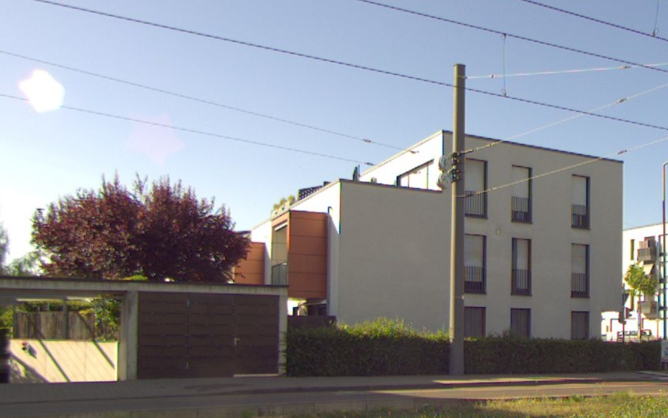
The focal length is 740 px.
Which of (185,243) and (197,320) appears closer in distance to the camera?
(197,320)

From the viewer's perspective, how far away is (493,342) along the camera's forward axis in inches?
975

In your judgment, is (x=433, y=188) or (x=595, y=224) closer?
(x=433, y=188)

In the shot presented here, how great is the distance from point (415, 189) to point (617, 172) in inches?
416

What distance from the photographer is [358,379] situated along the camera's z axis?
20.0 metres

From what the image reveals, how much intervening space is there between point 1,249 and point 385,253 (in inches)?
1461

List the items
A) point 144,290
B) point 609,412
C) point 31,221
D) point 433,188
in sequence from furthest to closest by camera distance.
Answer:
point 31,221 → point 433,188 → point 144,290 → point 609,412

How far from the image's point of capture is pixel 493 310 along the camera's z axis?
2941cm

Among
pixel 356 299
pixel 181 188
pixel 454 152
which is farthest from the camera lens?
pixel 181 188

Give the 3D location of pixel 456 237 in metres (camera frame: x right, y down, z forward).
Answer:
(4.03, 0.84, 24.33)

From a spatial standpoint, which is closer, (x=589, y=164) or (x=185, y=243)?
(x=185, y=243)

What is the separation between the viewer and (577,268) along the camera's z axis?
31.5 meters

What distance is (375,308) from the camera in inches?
1082

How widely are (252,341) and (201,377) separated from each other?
2.51m

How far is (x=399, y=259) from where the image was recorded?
28.1 meters

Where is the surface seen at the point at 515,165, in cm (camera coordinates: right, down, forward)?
(761, -183, 3090)

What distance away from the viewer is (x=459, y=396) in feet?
46.8

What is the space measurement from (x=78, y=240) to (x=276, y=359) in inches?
522

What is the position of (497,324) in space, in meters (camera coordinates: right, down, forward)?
(6.59, 4.45, 29.41)

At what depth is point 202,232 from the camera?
2822 centimetres

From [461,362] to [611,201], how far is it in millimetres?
12815

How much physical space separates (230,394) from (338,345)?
7.40 meters

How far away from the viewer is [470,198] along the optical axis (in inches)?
1175
